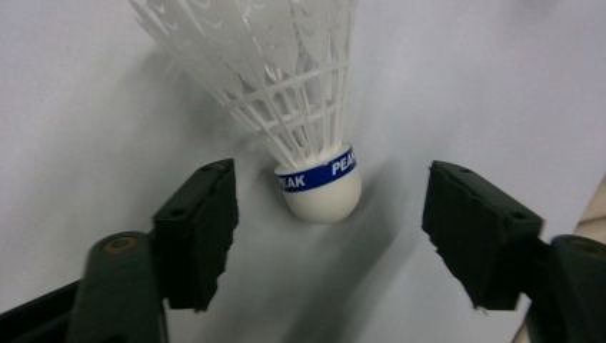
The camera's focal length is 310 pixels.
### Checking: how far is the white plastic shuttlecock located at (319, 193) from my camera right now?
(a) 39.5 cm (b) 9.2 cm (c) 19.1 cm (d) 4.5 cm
(b) 9.2 cm

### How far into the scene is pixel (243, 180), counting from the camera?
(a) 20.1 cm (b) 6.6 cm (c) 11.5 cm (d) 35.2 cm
(c) 11.5 cm

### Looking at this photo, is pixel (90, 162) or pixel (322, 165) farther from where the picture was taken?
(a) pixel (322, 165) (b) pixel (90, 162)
(b) pixel (90, 162)

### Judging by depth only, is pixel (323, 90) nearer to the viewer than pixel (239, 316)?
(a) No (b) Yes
(b) Yes

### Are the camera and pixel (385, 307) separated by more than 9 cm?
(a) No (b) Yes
(b) Yes

